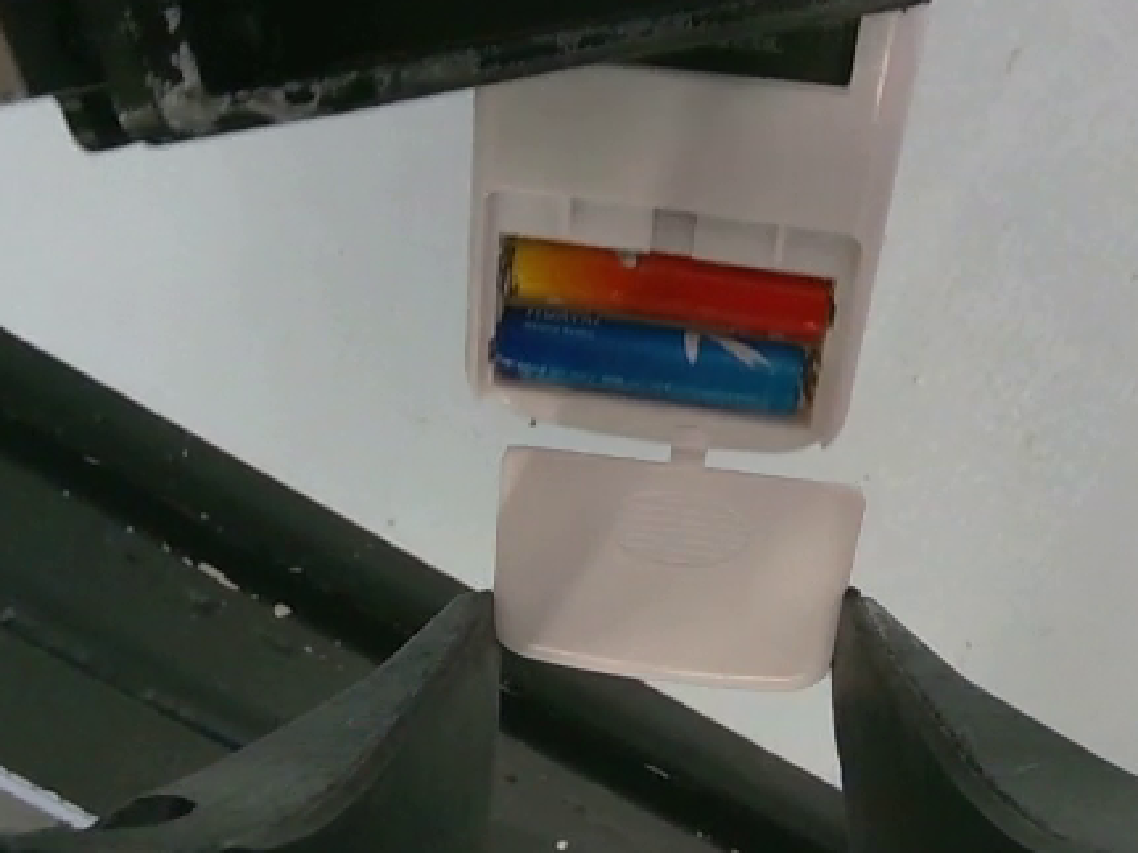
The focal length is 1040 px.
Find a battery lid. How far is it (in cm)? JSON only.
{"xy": [640, 569], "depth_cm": 14.6}
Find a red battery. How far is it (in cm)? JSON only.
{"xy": [550, 275], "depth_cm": 13.3}
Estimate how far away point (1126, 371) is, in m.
0.305
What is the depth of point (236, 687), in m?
0.367
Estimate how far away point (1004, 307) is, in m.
0.303
